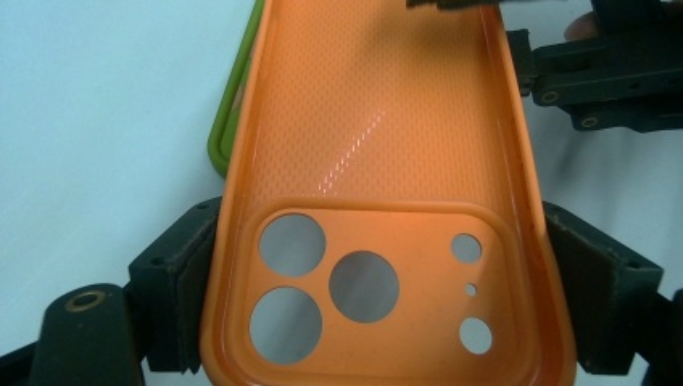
For this image, is the spot at (x=612, y=126) less than 17 cm away from the camera?
1: Yes
2: No
-> 1: Yes
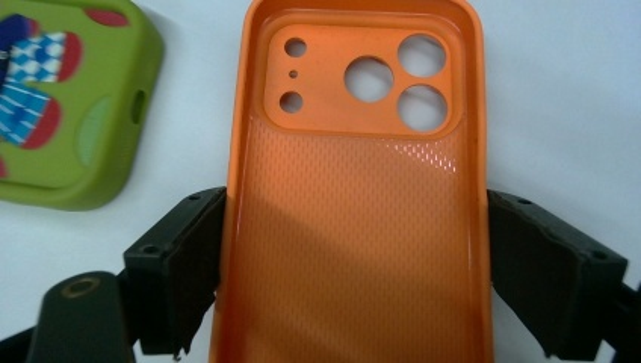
For this image, is the spot at (x=145, y=262) less than 8 cm away from the camera?
1: Yes
2: No
-> 1: Yes
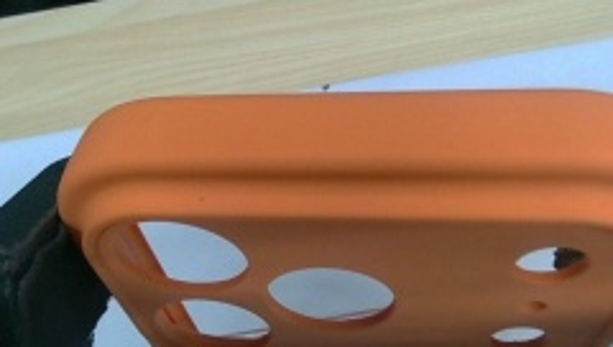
For this image, is the spot at (x=512, y=62) less than 60 cm away from the camera?
1: Yes
2: No
-> 1: Yes
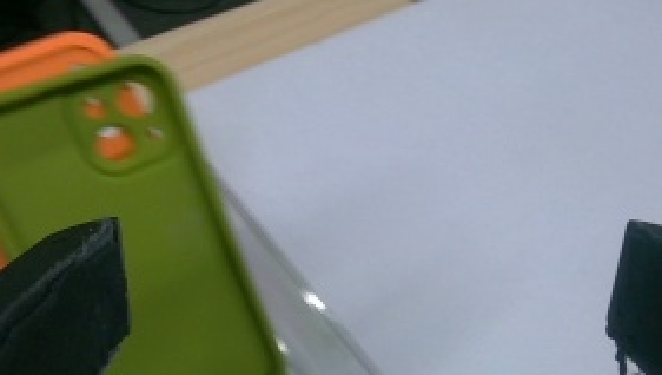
For this image, is the spot at (x=608, y=180) less than 17 cm away from the camera?
1: No
2: Yes
-> 1: No
